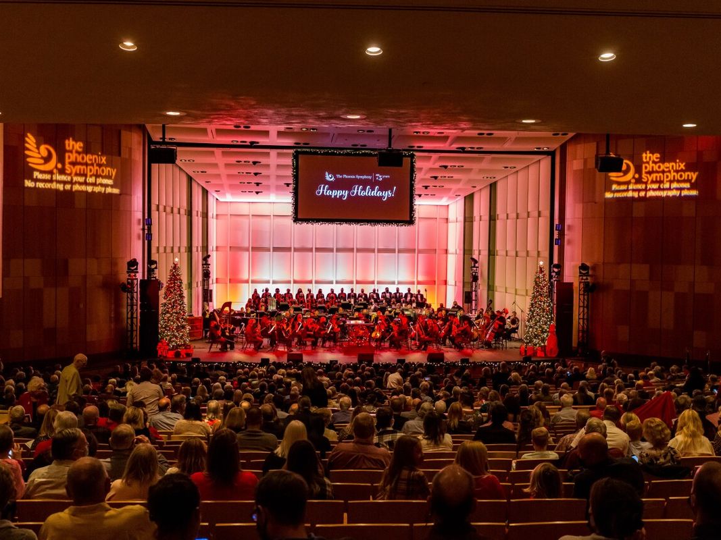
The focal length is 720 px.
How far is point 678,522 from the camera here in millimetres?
3463

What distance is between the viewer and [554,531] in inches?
135

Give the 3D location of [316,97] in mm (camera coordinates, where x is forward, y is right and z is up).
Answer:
(7931, -486, 1909)

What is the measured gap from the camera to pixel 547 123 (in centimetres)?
933

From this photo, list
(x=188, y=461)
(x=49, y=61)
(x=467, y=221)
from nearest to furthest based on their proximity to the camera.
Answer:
(x=188, y=461)
(x=49, y=61)
(x=467, y=221)

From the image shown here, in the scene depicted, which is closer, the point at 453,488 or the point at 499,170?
the point at 453,488

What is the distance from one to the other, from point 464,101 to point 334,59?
222cm

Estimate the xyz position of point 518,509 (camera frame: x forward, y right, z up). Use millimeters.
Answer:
(3758, 829, -1260)

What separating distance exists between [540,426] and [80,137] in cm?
1396

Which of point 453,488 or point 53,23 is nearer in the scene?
point 453,488

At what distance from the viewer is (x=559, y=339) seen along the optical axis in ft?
61.3

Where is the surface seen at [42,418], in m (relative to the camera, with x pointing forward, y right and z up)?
(6.88, -3.05, -1.43)

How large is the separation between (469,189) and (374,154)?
378 inches

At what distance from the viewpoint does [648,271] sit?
1733cm

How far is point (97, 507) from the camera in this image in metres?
2.84

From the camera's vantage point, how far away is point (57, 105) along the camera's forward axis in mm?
8368

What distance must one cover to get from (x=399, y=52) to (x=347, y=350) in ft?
43.6

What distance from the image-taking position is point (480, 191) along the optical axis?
26.6 meters

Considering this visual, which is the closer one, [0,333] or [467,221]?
[0,333]

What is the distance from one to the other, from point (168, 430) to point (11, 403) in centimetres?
271

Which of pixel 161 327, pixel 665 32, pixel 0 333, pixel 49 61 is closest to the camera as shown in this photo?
pixel 665 32

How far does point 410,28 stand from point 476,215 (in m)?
21.9

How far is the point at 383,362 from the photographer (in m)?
17.0
